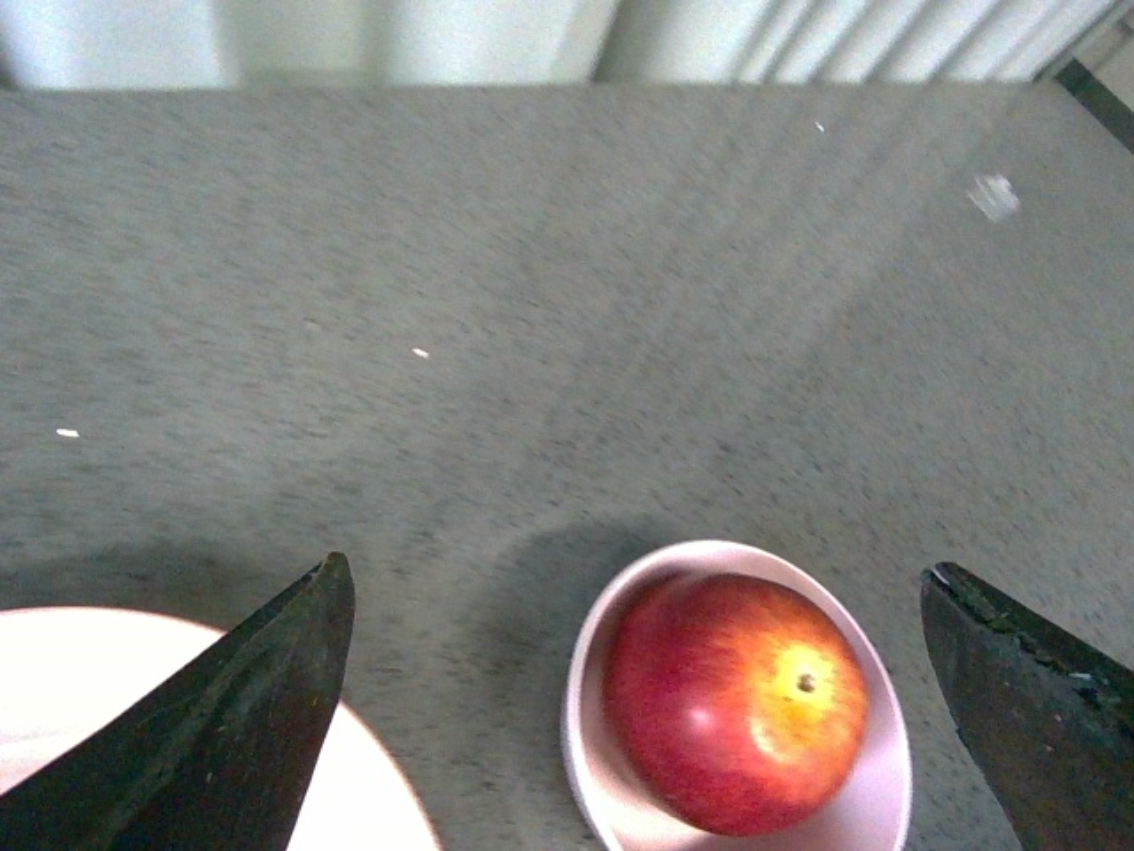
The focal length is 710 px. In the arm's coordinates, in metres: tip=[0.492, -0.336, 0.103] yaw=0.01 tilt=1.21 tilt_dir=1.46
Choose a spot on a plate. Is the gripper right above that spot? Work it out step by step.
Plate: pixel (77, 665)
Going straight down, the gripper lands at: (425, 799)
Error right in the picture ≈ -0.102 m
Error up in the picture ≈ 0.021 m
Picture right, in the arm's axes = (cos(yaw), sin(yaw)) = (cos(0.01), sin(0.01)) = (1.000, 0.010)
Picture up, in the arm's axes = (-sin(yaw), cos(yaw)) = (-0.010, 1.000)
Move = error right × picture right + error up × picture up = -0.102 × (1.000, 0.010) + 0.021 × (-0.010, 1.000) = (-0.102, 0.020) m
Goal = tip + move = (0.492, -0.336) + (-0.102, 0.020) = (0.390, -0.316) m
Distance to move = √((-0.102)² + 0.020²) = 0.104 m
Lined up (within 0.02 m)? 0.104 ≥ 0.02, so no
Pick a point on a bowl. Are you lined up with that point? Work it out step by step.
Bowl: pixel (863, 816)
Going straight down, the gripper lands at: (425, 799)
Error right in the picture ≈ 0.132 m
Error up in the picture ≈ -0.002 m
Picture right, in the arm's axes = (cos(yaw), sin(yaw)) = (cos(0.01), sin(0.01)) = (1.000, 0.010)
Picture up, in the arm's axes = (-sin(yaw), cos(yaw)) = (-0.010, 1.000)
Move = error right × picture right + error up × picture up = 0.132 × (1.000, 0.010) + (-0.002) × (-0.010, 1.000) = (0.132, -0.001) m
Goal = tip + move = (0.492, -0.336) + (0.132, -0.001) = (0.624, -0.337) m
Distance to move = √(0.132² + (-0.001)²) = 0.132 m
Lined up (within 0.02 m)? 0.132 ≥ 0.02, so no
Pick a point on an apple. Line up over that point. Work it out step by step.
Apple: pixel (734, 687)
Going straight down, the gripper lands at: (425, 799)
Error right in the picture ≈ 0.071 m
Error up in the picture ≈ 0.021 m
Picture right, in the arm's axes = (cos(yaw), sin(yaw)) = (cos(0.01), sin(0.01)) = (1.000, 0.010)
Picture up, in the arm's axes = (-sin(yaw), cos(yaw)) = (-0.010, 1.000)
Move = error right × picture right + error up × picture up = 0.071 × (1.000, 0.010) + 0.021 × (-0.010, 1.000) = (0.071, 0.022) m
Goal = tip + move = (0.492, -0.336) + (0.071, 0.022) = (0.563, -0.314) m
Distance to move = √(0.071² + 0.022²) = 0.074 m
Lined up to begin with (within 0.02 m)? 0.074 ≥ 0.02, so no
